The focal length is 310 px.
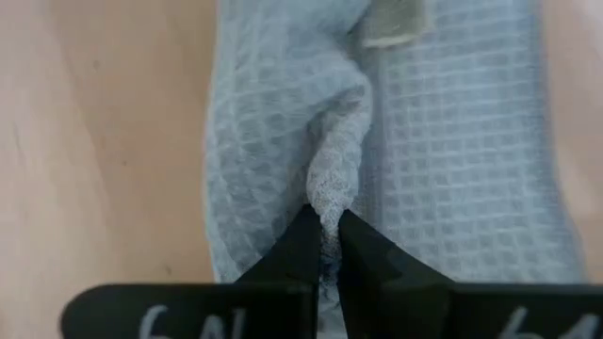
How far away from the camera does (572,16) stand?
148 mm

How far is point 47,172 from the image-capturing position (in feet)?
0.412

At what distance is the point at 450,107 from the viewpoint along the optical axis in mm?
133

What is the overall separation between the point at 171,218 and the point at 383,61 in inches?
4.46

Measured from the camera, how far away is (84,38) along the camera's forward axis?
0.138 metres

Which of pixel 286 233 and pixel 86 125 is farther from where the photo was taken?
pixel 86 125

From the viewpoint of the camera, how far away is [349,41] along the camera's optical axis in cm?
13.6

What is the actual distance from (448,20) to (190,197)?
0.460ft

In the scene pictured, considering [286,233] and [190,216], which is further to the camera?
[190,216]

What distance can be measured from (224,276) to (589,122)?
173 mm

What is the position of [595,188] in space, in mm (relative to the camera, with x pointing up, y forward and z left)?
(-8, 135, -131)

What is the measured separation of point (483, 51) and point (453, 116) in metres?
0.037

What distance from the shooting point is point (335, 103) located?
118 mm

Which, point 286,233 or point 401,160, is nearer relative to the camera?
point 286,233

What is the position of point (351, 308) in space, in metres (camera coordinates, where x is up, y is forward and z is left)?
(-0.037, 0.082, -0.014)

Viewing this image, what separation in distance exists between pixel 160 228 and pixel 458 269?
120mm

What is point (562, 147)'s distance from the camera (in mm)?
137

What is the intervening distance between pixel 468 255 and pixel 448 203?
2.1cm

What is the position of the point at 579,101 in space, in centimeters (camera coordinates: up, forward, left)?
(3.2, 14.2, -13.1)

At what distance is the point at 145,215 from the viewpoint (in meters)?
0.124

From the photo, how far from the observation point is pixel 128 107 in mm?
133
